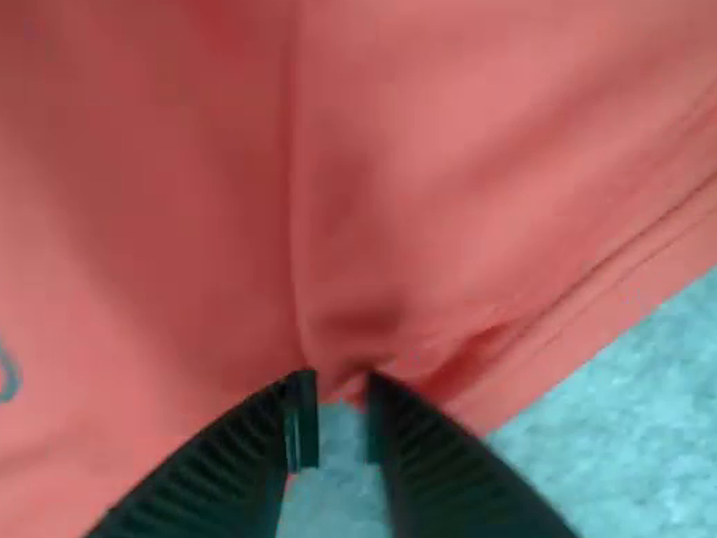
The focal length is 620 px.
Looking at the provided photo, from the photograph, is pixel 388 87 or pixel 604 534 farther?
pixel 604 534

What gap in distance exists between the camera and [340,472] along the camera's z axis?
0.543ft

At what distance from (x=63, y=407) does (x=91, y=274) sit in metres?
0.035

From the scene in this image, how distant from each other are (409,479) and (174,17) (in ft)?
0.306

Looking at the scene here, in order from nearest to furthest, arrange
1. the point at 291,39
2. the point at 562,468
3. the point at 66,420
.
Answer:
the point at 291,39 < the point at 66,420 < the point at 562,468

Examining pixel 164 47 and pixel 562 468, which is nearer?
pixel 164 47

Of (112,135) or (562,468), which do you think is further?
(562,468)

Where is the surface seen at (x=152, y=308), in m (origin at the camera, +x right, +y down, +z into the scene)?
(-0.045, 0.009, 0.136)

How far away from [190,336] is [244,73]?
2.28 inches

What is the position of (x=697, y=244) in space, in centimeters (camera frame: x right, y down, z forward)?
(7.1, -0.5, 13.2)

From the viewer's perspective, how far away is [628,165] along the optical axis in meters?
0.126

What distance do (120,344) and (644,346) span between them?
0.124m

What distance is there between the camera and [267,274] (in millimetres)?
135

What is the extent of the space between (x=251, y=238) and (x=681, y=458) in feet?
0.416

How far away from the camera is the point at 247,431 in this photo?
0.365 feet

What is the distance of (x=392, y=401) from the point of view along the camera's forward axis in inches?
4.87

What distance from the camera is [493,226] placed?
5.07 inches

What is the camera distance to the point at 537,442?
16.3 centimetres

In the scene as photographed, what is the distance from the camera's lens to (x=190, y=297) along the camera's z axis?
136 millimetres

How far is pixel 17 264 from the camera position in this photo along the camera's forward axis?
131mm

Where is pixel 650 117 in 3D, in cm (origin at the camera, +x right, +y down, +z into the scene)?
(5.7, -2.9, 12.2)

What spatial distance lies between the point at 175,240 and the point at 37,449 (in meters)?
0.064

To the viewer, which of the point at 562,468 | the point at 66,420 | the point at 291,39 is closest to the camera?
the point at 291,39
